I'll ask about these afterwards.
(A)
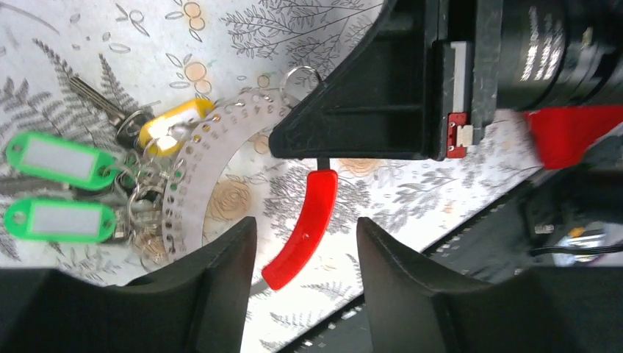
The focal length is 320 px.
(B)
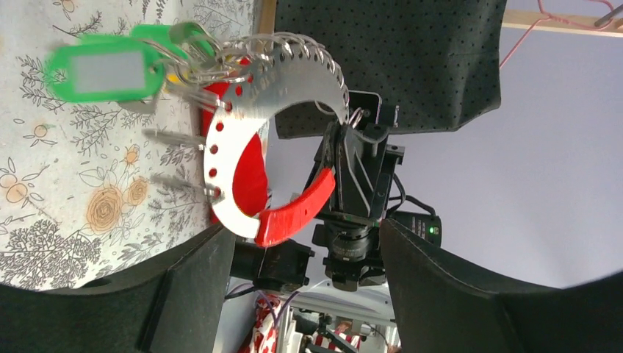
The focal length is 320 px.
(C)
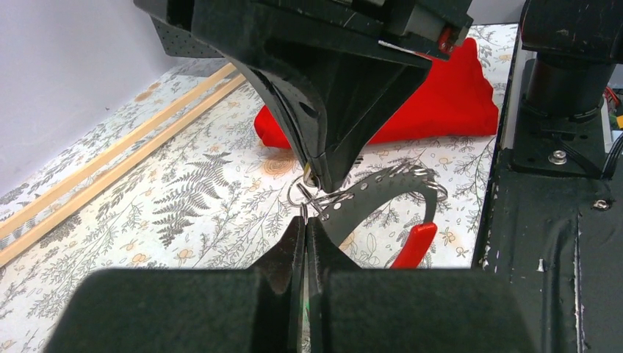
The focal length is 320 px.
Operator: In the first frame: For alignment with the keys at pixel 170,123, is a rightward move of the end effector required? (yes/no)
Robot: No
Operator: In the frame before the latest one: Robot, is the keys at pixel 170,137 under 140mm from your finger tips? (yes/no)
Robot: No
